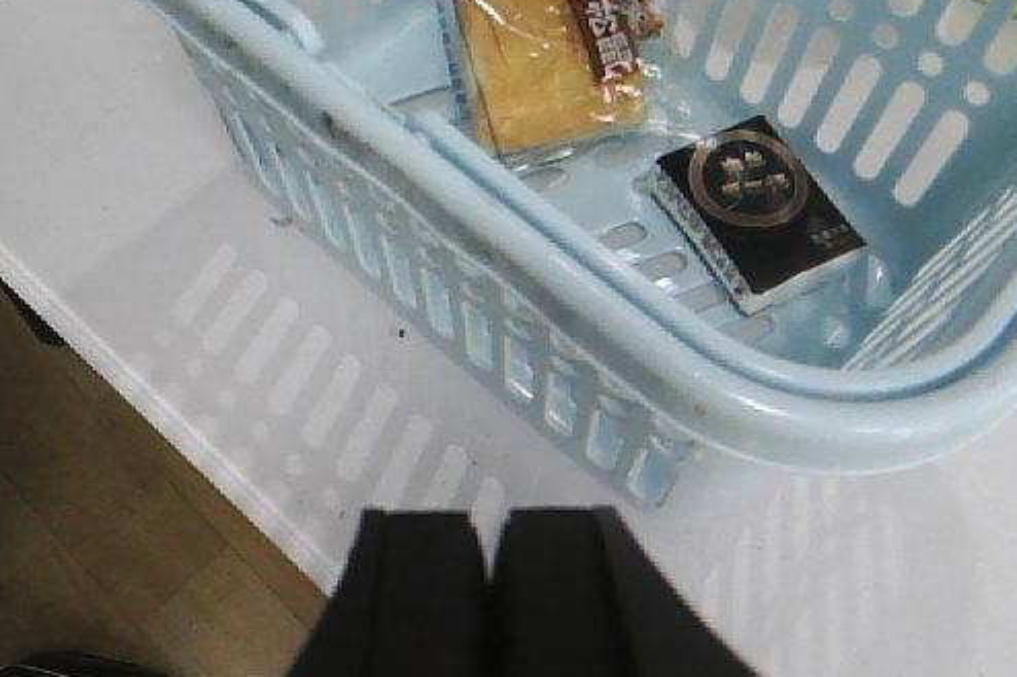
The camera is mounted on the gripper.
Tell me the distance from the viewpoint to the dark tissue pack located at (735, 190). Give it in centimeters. approximately 41.1 cm
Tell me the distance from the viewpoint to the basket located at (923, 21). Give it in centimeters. approximately 35.9 cm
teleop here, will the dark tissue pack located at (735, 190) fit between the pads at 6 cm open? no
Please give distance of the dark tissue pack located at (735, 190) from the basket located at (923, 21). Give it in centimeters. approximately 9.1 cm
